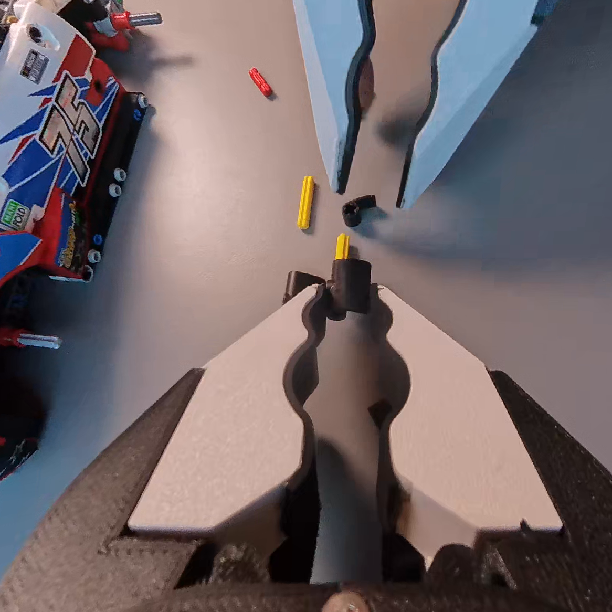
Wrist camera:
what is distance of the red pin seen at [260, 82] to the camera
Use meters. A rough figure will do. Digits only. 0.20
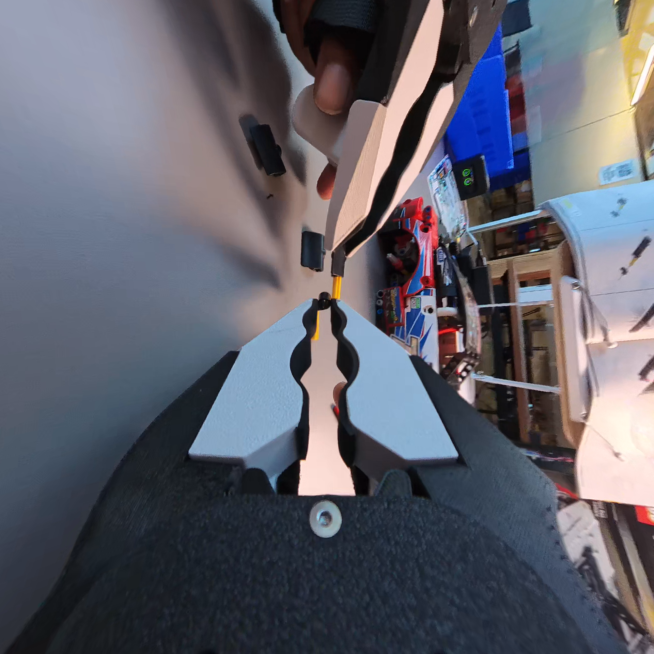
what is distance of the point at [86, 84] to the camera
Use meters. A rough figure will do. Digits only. 0.09
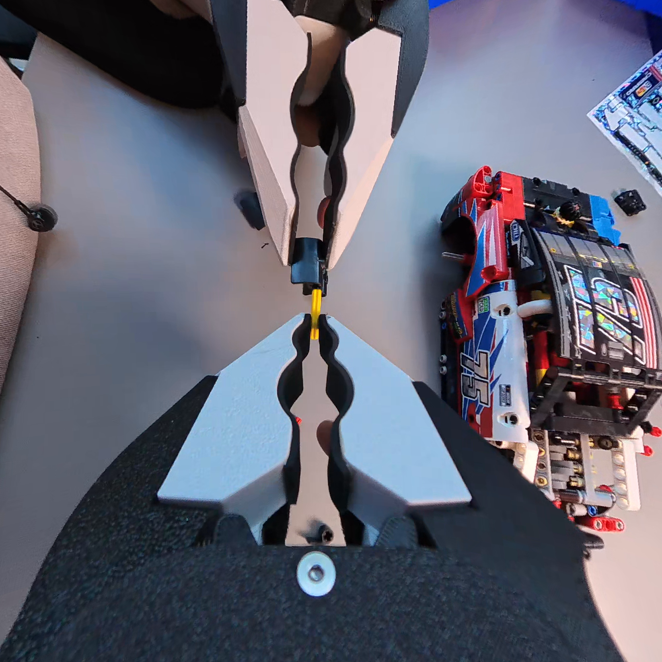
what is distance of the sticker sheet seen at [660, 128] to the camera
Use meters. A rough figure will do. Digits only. 0.37
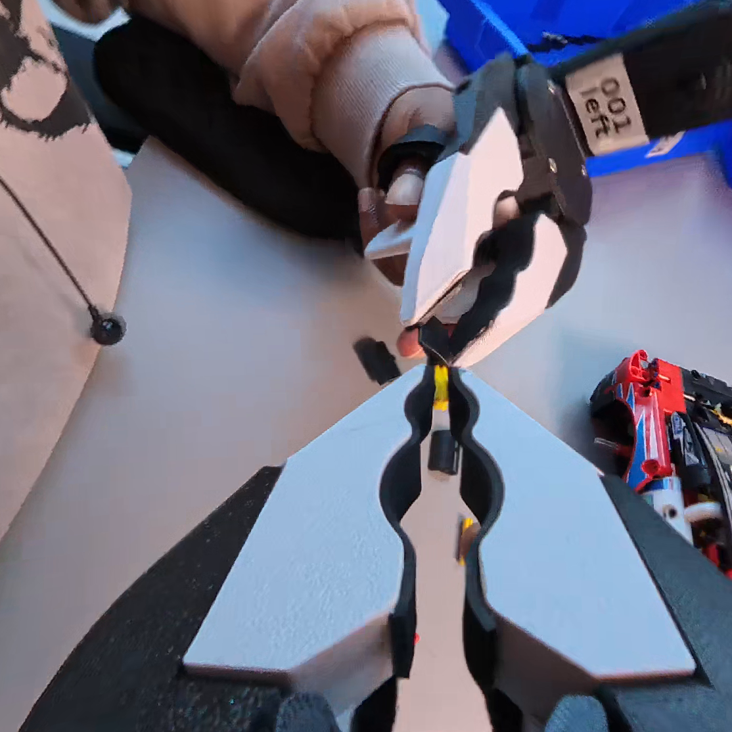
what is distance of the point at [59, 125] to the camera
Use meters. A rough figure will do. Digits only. 0.27
